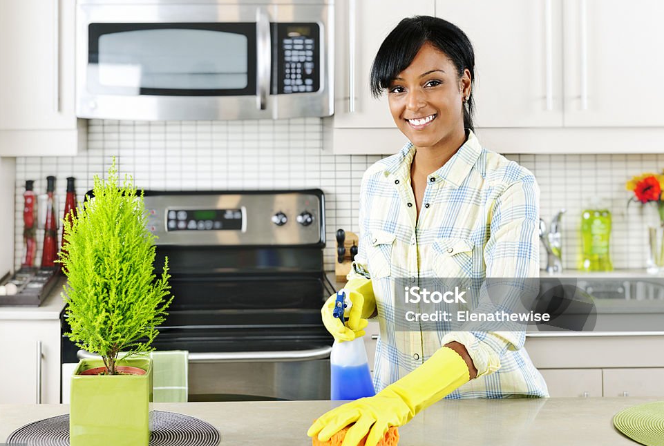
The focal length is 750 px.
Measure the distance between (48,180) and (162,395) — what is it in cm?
110

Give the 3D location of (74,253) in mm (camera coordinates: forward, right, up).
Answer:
(1066, -369, -44)

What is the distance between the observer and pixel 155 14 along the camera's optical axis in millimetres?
2394

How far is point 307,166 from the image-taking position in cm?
284

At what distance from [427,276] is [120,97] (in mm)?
1282

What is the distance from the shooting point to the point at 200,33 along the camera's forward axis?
7.90 ft

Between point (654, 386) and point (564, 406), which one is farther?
point (654, 386)

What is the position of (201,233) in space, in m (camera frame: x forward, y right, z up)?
(2.72, -0.48, -0.04)

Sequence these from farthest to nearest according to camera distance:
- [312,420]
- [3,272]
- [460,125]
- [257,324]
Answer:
[3,272], [257,324], [460,125], [312,420]

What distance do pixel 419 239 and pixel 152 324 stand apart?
69 cm

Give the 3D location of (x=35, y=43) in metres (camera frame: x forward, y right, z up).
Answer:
(2.42, -0.96, 0.58)

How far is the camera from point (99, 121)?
2.77 metres

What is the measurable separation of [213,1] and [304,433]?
5.40ft

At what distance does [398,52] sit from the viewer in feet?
4.97

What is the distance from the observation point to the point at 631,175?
2886 mm

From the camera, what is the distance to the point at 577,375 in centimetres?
233

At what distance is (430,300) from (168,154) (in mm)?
1493

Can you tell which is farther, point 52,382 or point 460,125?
point 52,382

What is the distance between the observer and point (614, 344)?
91.2 inches

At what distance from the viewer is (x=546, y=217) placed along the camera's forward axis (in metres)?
2.88

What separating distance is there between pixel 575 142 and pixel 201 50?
1280 mm

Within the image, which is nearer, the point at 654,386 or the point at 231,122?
the point at 654,386

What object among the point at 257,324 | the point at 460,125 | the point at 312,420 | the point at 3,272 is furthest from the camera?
the point at 3,272
